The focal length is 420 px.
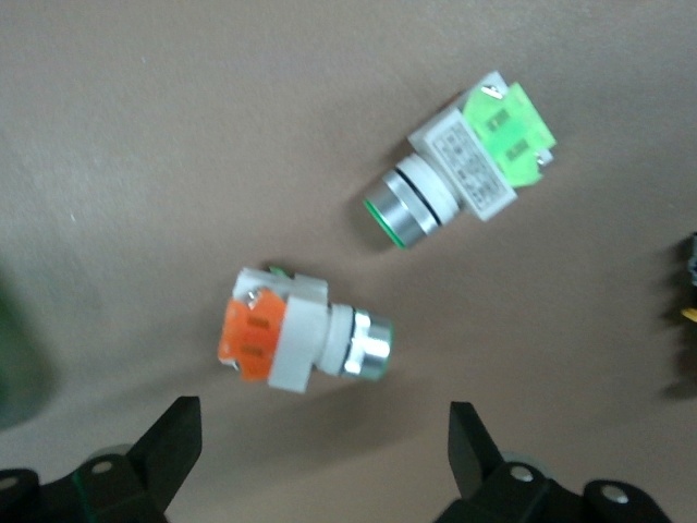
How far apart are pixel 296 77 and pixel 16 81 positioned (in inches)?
3.92

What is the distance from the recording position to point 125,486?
0.096 meters

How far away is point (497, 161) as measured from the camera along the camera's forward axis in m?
0.135

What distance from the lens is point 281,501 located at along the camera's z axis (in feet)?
0.677

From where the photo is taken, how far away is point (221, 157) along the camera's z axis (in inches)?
6.32

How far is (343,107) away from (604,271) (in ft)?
0.427

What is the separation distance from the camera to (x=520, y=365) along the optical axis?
0.191m

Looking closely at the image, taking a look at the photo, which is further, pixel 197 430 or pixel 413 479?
pixel 413 479

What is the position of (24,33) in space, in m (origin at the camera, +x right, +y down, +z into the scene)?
(-0.114, -0.081, 0.146)

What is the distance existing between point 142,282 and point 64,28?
0.310ft

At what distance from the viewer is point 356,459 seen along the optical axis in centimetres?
20.2

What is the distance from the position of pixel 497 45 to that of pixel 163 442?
17.4 cm

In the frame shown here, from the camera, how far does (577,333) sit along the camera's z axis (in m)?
0.188

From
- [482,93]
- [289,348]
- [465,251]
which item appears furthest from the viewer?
[465,251]

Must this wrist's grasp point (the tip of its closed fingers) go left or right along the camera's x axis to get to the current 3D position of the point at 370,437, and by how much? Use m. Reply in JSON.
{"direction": "right", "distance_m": 0.019}

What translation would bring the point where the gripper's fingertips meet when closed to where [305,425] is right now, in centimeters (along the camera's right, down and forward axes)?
(-1.1, 1.2, 3.1)

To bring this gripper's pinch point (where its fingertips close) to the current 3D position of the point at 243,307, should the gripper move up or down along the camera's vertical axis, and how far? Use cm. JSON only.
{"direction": "up", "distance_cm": 4.7}

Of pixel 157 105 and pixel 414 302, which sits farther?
pixel 414 302

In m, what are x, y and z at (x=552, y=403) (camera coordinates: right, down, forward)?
(0.095, 0.065, 0.198)

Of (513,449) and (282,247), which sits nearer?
(282,247)

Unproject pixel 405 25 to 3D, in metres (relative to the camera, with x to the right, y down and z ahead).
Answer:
(0.019, -0.086, 0.151)

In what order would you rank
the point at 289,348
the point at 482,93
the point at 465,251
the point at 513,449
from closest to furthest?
the point at 482,93 → the point at 289,348 → the point at 465,251 → the point at 513,449

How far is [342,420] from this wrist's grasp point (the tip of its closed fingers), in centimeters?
3.3

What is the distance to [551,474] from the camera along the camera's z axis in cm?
21.0

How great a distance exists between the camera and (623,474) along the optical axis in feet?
0.696

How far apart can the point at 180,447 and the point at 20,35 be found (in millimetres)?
151
